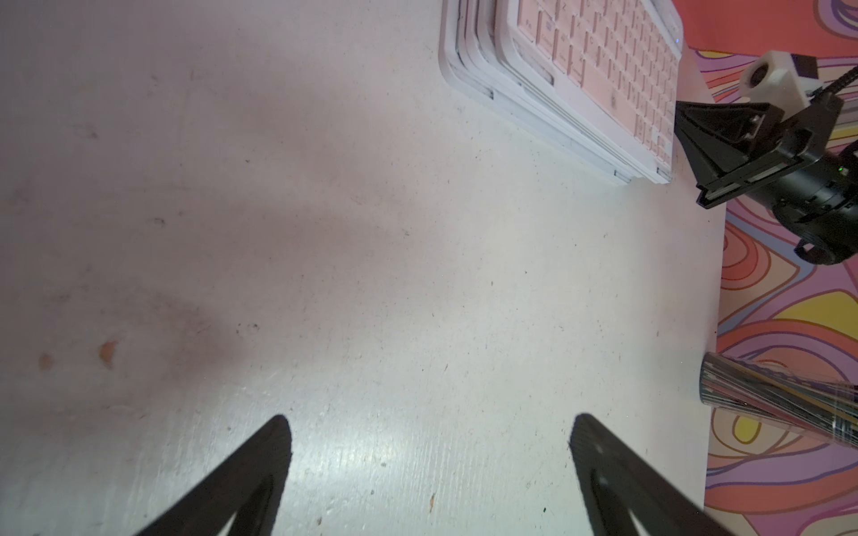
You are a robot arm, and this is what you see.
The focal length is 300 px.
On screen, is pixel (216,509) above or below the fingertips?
below
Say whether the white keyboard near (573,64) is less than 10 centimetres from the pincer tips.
no
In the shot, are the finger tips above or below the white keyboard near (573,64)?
below
